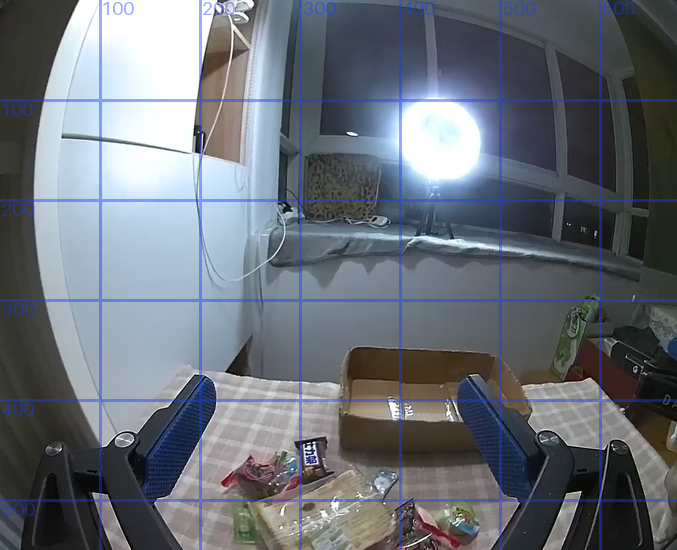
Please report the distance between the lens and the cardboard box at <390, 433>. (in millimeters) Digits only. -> 299
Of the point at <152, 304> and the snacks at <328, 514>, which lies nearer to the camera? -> snacks at <328, 514>
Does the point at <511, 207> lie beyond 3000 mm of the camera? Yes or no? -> no
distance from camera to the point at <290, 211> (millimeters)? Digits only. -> 1119
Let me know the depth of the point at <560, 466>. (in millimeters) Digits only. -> 45
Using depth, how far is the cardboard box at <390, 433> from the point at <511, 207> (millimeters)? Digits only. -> 1594
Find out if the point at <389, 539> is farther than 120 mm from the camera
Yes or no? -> yes
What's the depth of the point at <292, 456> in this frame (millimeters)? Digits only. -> 303
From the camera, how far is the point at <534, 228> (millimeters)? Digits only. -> 1467
